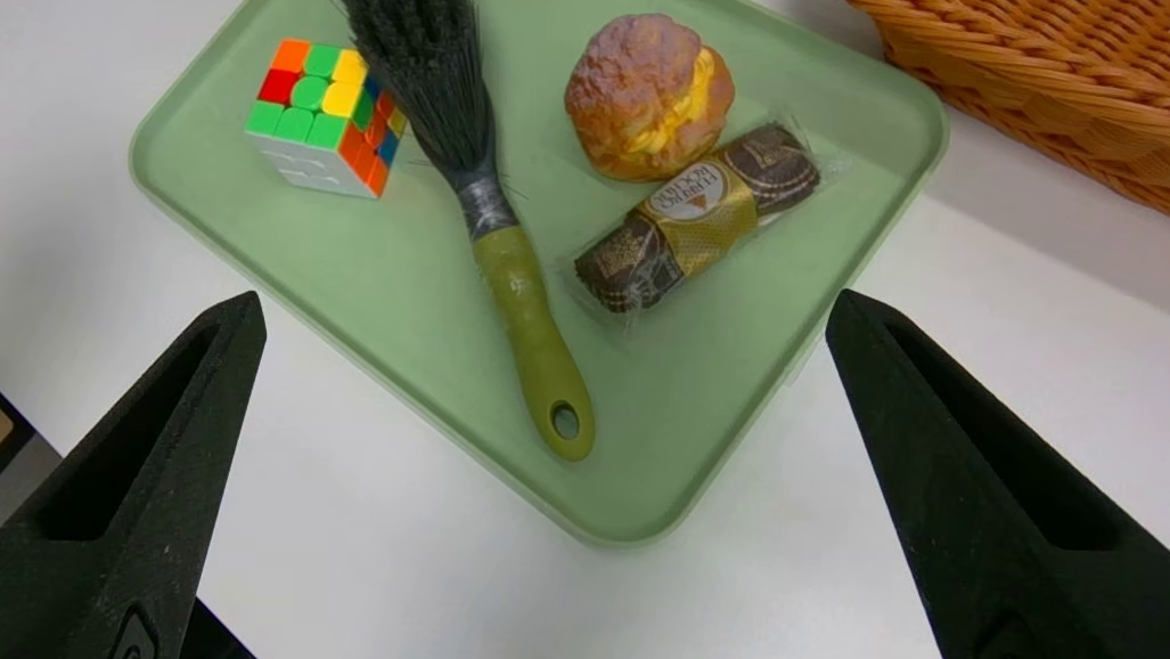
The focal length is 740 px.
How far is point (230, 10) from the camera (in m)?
0.470
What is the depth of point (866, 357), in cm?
10.5
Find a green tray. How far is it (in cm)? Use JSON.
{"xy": [365, 263], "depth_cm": 39.6}
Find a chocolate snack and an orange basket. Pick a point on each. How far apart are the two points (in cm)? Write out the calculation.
Chocolate snack: at (754, 178), depth ≈ 32.7 cm
Orange basket: at (1007, 53), depth ≈ 26.6 cm
Difference in the image plane ≈ 7.7 cm
Depth difference = 32.7 - 26.6 = 6.1 cm
Straight-line distance = √(difference in the image plane² + depth difference²) = √(7.7² + 6.1²) = 9.8 cm
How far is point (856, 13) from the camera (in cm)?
37.5
